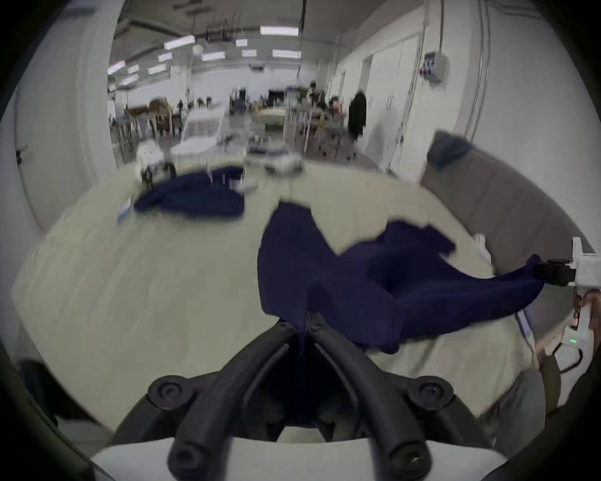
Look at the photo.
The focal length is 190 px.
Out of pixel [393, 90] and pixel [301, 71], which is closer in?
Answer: pixel [393, 90]
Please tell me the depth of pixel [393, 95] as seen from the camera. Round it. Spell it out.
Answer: two hundred eleven centimetres
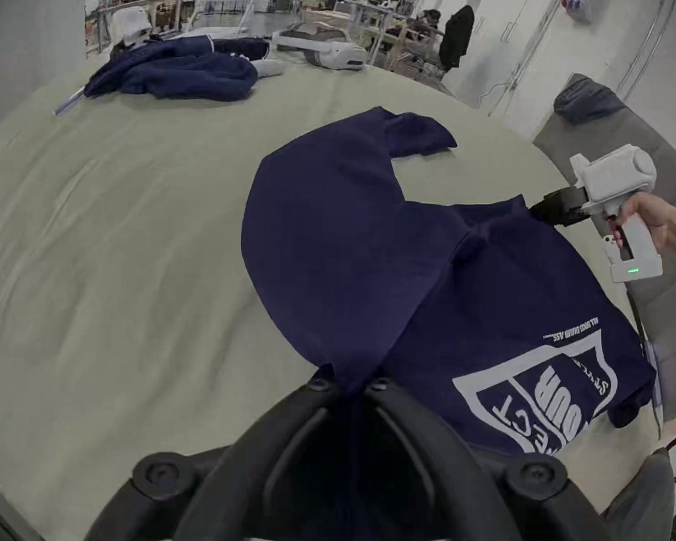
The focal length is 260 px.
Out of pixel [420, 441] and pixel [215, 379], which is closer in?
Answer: pixel [420, 441]
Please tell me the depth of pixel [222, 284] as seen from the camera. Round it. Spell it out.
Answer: seventeen centimetres
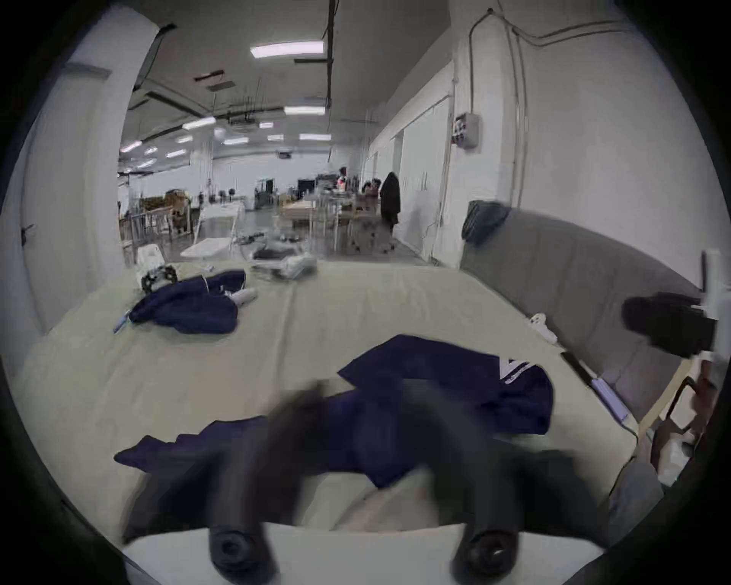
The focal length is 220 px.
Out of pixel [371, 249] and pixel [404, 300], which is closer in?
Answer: pixel [404, 300]
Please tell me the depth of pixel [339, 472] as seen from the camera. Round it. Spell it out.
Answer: twenty-two centimetres
